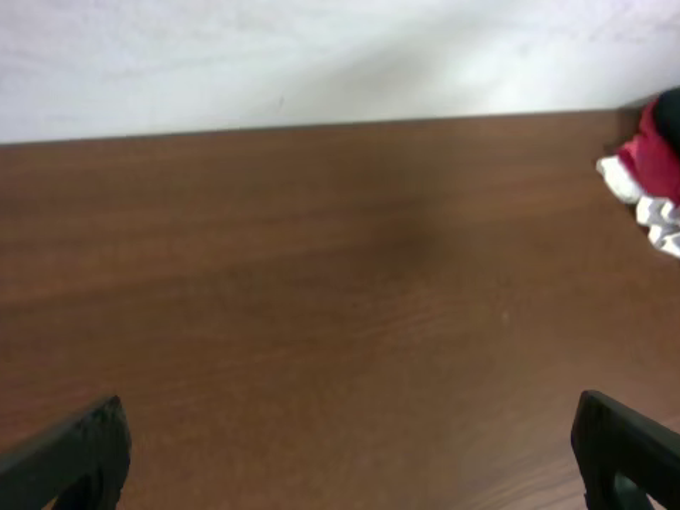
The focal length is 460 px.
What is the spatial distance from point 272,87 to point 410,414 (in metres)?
0.32

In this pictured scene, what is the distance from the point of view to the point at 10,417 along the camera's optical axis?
0.31 m

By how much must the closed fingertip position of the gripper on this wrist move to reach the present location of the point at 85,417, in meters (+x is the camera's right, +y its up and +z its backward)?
(-0.048, 0.005, 0.012)

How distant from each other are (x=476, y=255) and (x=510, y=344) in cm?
9.6

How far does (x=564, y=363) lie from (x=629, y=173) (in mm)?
313

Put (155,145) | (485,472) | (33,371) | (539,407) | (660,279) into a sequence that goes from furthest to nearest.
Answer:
(660,279)
(155,145)
(539,407)
(485,472)
(33,371)

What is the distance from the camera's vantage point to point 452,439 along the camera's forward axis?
366 mm

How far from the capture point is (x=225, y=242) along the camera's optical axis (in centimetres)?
40.6

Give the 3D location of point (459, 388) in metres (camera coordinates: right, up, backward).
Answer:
(0.103, -0.114, -0.390)

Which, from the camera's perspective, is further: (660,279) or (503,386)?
(660,279)

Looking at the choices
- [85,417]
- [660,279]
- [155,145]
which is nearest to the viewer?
[85,417]

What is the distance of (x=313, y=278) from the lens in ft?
1.34

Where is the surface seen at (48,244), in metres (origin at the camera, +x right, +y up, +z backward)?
(-0.231, 0.008, -0.369)

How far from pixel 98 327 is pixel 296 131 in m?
0.27

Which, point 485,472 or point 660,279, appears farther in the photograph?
point 660,279

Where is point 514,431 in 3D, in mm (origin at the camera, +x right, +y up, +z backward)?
(148, -149, -382)

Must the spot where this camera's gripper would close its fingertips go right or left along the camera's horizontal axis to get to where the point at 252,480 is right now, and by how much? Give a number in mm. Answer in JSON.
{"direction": "left", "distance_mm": 62}

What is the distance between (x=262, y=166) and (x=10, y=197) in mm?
212

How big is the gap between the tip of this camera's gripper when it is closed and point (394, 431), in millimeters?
287

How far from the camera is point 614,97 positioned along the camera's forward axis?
639mm

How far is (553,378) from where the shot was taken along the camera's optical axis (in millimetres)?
416

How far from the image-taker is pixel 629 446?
0.07 metres

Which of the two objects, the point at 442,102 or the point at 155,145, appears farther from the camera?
the point at 442,102

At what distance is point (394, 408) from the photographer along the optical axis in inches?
14.49

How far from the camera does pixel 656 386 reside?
1.440 feet

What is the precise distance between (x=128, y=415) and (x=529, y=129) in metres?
0.55

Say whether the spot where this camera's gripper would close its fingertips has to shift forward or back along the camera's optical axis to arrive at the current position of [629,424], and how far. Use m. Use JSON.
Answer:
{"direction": "back", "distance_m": 0.020}
